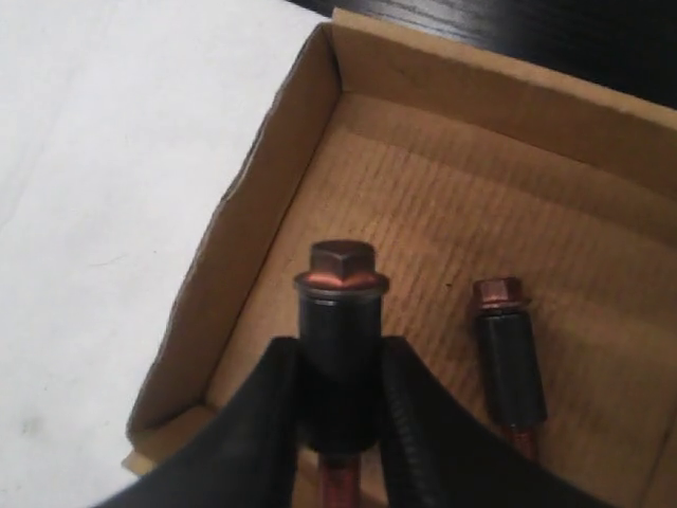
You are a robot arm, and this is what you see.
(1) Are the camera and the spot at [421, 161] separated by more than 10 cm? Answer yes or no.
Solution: Yes.
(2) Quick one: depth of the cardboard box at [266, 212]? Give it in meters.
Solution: Roughly 0.192 m.
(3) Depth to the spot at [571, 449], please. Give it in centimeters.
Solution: Roughly 17.6 cm.
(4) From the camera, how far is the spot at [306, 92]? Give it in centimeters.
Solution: Roughly 18.4 cm.
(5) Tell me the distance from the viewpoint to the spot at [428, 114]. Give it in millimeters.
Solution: Roughly 200 mm.
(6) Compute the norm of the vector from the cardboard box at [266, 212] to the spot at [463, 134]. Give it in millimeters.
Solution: Roughly 80 mm.
